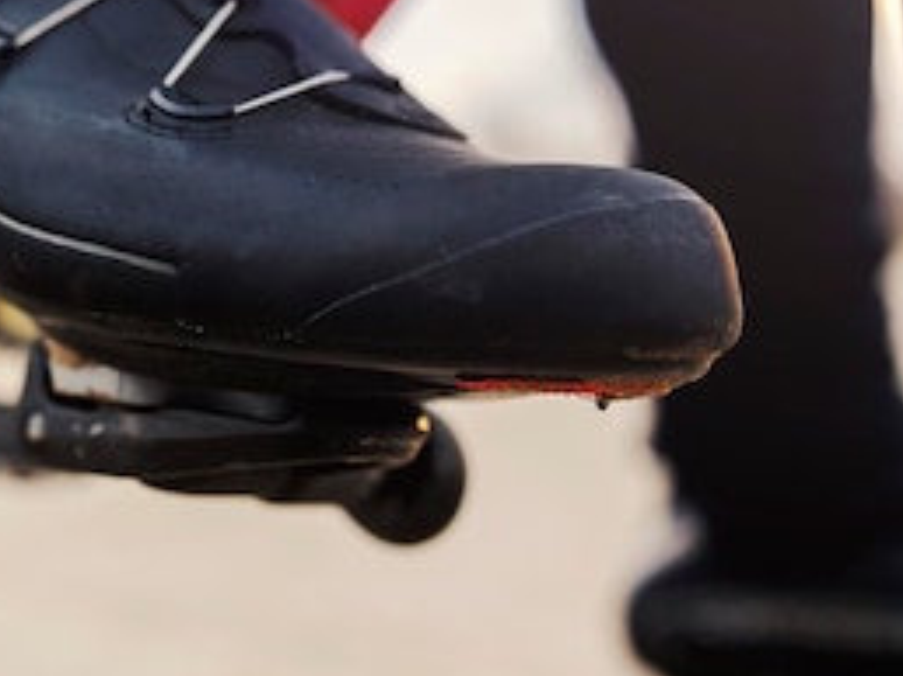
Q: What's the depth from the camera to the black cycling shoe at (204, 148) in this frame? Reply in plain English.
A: The distance between the lens and the black cycling shoe at (204, 148) is 64.5 centimetres.
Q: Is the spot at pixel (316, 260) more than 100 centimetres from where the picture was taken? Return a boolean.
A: False
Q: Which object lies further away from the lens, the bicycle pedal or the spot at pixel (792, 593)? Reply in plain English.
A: Between the bicycle pedal and the spot at pixel (792, 593), the object deeper in the scene is the spot at pixel (792, 593).
